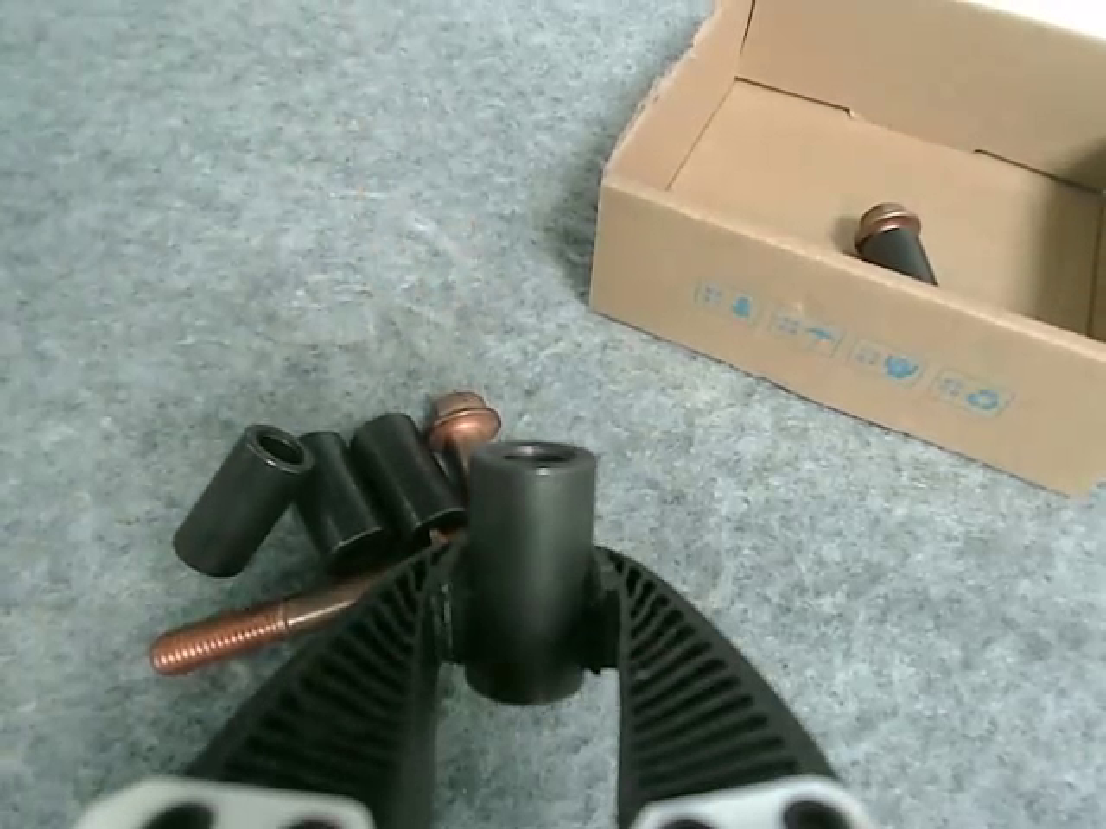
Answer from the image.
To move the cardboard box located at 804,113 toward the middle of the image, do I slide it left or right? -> left
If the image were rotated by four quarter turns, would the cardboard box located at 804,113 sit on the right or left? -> right
